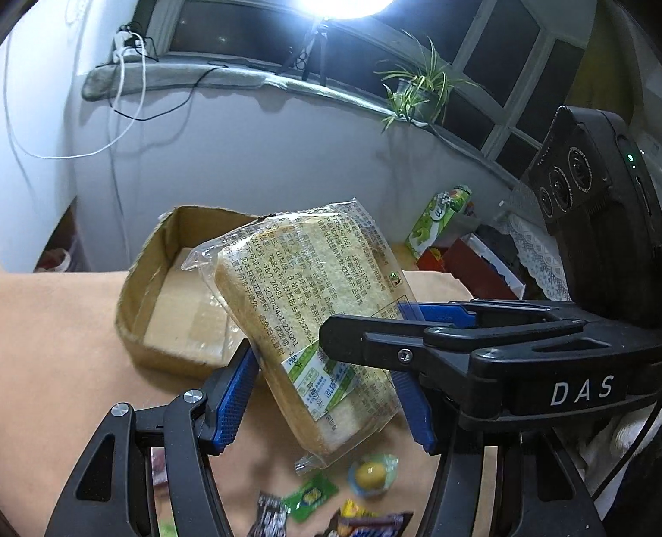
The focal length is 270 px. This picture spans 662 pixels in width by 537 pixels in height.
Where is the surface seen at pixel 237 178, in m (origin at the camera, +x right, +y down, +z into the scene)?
(-0.231, -0.226, 0.605)

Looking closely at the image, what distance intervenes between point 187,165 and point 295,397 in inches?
24.25

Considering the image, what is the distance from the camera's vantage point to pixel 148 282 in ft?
0.679

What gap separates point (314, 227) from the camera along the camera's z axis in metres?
0.125

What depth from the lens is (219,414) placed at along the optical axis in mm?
67

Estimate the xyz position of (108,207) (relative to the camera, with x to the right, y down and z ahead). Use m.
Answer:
(-0.581, -0.166, 0.499)

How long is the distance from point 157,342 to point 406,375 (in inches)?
8.43

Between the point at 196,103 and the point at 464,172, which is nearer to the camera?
the point at 196,103

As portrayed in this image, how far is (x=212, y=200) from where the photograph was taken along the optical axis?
620 millimetres

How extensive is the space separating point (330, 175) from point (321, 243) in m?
0.618

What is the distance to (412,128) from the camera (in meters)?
0.655

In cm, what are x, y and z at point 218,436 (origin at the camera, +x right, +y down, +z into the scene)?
(-3.2, 4.8, 6.0)

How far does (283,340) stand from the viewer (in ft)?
0.336

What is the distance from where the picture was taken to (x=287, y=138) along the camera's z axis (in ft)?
1.897

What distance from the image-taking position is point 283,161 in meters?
0.619

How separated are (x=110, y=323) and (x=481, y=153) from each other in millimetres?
2371

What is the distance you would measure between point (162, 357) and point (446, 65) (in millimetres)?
1851

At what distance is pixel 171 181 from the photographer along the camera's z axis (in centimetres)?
54.0

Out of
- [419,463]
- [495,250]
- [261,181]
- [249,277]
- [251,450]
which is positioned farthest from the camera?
[495,250]

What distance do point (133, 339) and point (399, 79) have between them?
2.786ft

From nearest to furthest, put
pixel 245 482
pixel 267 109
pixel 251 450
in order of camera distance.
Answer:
pixel 245 482
pixel 251 450
pixel 267 109

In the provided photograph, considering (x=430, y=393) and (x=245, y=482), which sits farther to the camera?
(x=245, y=482)
